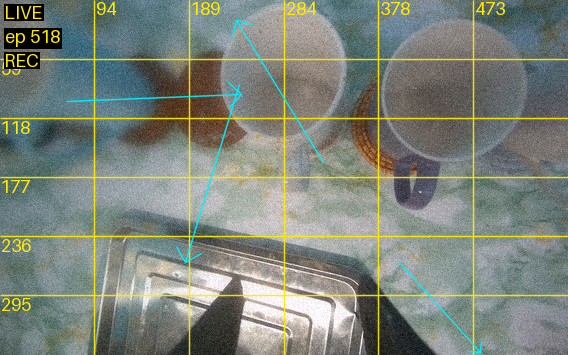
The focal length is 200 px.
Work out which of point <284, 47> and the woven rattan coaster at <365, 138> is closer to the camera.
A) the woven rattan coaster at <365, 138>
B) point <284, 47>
B) point <284, 47>
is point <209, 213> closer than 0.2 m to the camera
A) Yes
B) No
B) No
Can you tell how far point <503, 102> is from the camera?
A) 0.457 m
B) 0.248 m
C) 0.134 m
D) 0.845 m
C) 0.134 m
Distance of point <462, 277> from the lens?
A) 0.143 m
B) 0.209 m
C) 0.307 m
B) 0.209 m
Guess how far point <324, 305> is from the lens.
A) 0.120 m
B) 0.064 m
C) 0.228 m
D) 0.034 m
C) 0.228 m
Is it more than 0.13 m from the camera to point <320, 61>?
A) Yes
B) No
A) Yes
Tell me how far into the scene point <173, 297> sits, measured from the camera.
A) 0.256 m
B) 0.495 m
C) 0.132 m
A) 0.256 m
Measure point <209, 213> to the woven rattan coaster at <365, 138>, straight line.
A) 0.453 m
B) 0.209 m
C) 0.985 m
B) 0.209 m
